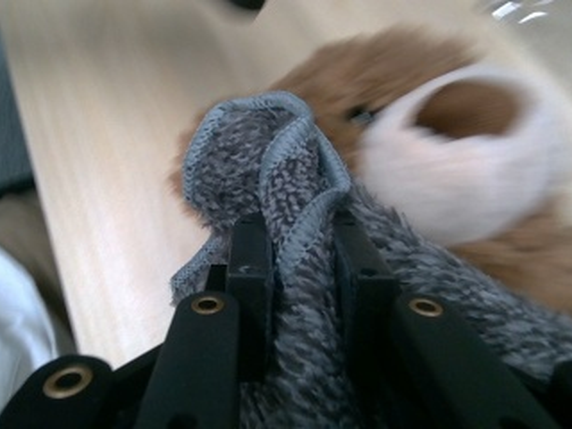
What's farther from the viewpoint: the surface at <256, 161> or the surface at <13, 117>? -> The surface at <13, 117>
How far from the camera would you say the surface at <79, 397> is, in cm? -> Around 5.0 cm
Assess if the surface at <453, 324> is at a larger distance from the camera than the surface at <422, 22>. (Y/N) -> N
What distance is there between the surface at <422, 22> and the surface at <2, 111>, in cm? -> Around 118.6 cm
